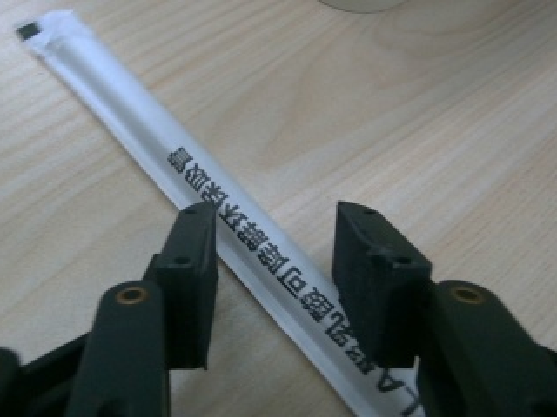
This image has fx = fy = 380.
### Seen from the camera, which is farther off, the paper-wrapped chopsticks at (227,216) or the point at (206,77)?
point at (206,77)

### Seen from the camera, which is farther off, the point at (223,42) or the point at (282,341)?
point at (223,42)

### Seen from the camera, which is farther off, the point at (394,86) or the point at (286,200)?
point at (394,86)

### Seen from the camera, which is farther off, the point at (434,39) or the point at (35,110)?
point at (434,39)

